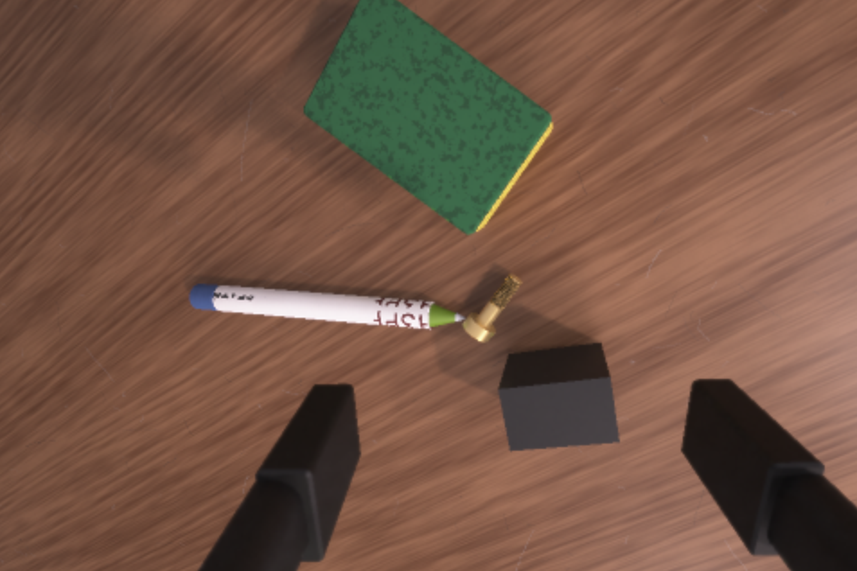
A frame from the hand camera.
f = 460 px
Q1. Are the gripper and the bolt at (489,313) aligned to within 2 inches? True or false?
A1. True

Q2. Checking alignment with the block at (557,399): does the arm go left or right?
A2. right

Q3. How far in front of the end effector tip, along its axis, is the bolt at (489,313) (inches)?
A3. 5

Q4. Before approaching the sponge at (426,112), how far must I move horizontally and vertically to be lined up (inches)? Count left and down as positive.
A4. (1, -3)

Q5. Lateral offset direction of the marker at (322,306) relative to the TCP: left or right?
A5. left

Q6. What horizontal-and-vertical displacement aligns the gripper with the surface at (108,42) (inches)? Use signs: + is left and down.
A6. (8, -4)

Q7. Compute the depth of the sponge at (426,112) in camera coordinates. Measure in inches.
A7. 7

Q8. How far are the gripper fingertips from the surface at (626,492) (inches)?
A8. 7

